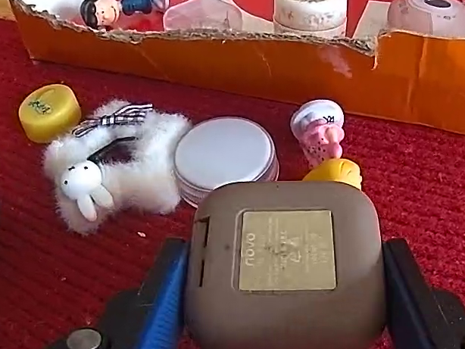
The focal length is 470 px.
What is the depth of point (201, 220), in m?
0.12
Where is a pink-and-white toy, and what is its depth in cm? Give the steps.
Position in the image: (316, 124)
Opposite edges: (297, 139), (343, 122)
Size in pixels = sqrt((343 - 297)**2 + (139 - 122)**2) = 49 px
True size ~ 1.8 cm
Depth = focal length * true size / size in pixels = 470 * 1.8 / 49 = 17.3 cm
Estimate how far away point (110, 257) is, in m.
0.15
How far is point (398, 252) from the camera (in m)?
0.11
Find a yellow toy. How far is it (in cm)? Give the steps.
Position in the image: (333, 165)
Opposite edges: (315, 167), (361, 175)
Size in pixels = sqrt((361 - 315)**2 + (175 - 167)**2) = 47 px
True size ~ 1.6 cm
Depth = focal length * true size / size in pixels = 470 * 1.6 / 47 = 16.0 cm
